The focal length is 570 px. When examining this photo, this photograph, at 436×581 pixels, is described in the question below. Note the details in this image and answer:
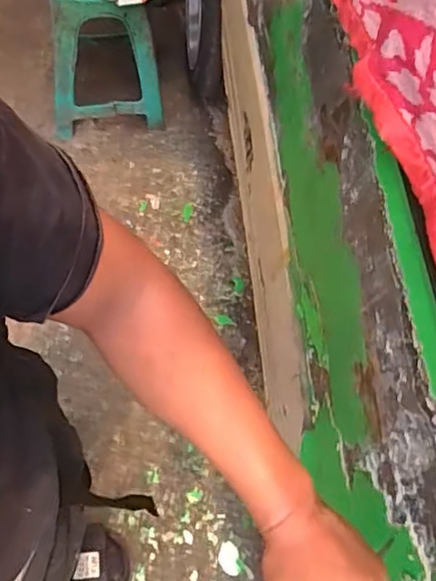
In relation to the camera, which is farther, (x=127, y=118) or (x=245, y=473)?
(x=127, y=118)

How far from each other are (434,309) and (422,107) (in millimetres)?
168

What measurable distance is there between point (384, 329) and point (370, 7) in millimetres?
317

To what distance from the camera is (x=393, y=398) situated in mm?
552

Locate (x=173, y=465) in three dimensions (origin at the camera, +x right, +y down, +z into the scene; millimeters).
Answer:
(-105, 381, 1309)

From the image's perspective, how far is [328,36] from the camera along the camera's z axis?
2.126 ft

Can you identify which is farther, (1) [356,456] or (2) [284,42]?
(2) [284,42]

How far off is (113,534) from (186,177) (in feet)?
2.934

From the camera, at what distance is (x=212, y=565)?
1244 mm

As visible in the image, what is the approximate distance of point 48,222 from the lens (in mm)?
293

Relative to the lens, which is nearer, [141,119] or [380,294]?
[380,294]

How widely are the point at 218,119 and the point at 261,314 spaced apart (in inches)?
32.46

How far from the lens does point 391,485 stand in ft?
1.842

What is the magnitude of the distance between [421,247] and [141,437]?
3.158ft

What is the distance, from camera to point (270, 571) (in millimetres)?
429

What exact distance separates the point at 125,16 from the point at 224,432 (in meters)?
1.150

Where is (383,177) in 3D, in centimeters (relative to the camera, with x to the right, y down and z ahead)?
(15.5, -10.9, 54.5)

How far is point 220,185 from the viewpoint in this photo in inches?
61.80

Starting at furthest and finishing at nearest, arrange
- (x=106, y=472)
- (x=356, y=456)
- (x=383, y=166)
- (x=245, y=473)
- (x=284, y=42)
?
(x=106, y=472), (x=284, y=42), (x=356, y=456), (x=383, y=166), (x=245, y=473)

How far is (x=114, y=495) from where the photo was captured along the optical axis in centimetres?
126.8

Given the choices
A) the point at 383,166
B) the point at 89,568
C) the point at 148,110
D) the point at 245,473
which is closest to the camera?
the point at 245,473

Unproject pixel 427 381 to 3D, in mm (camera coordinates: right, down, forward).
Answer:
(170, 72, 499)

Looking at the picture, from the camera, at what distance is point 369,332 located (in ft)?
1.942
